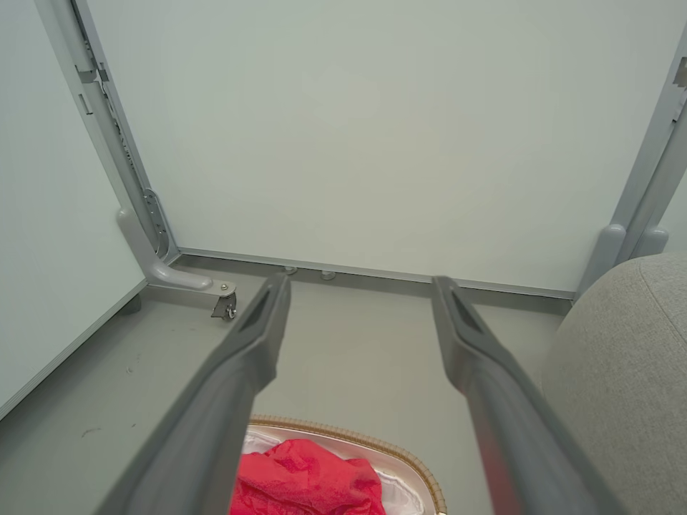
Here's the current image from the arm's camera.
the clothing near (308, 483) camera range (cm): 32.7
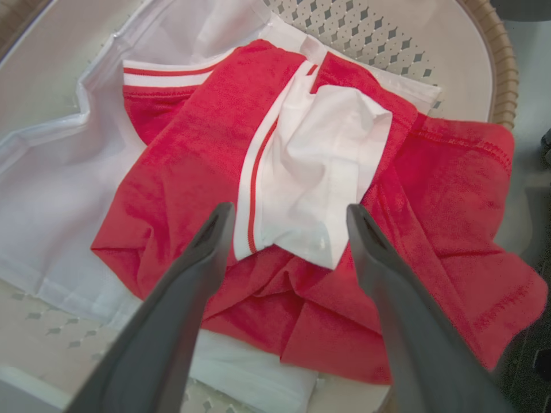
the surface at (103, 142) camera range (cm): 17.8
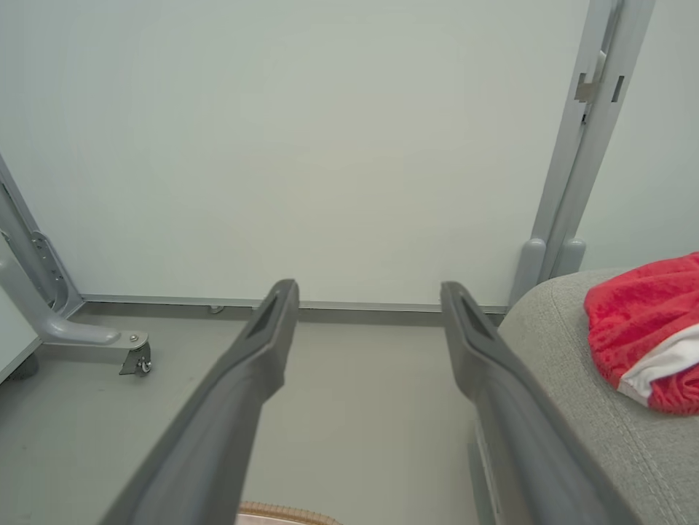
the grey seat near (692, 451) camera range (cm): 19.2
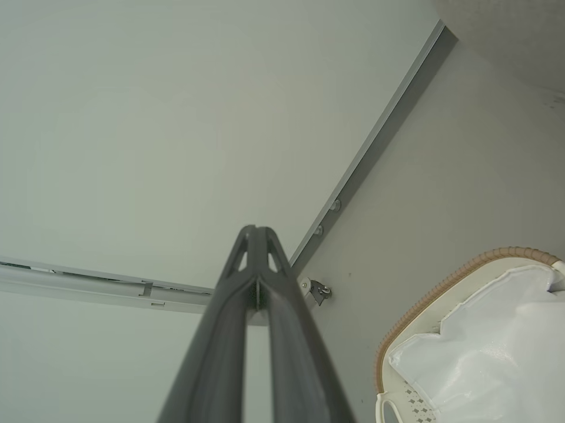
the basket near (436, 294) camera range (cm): 36.4
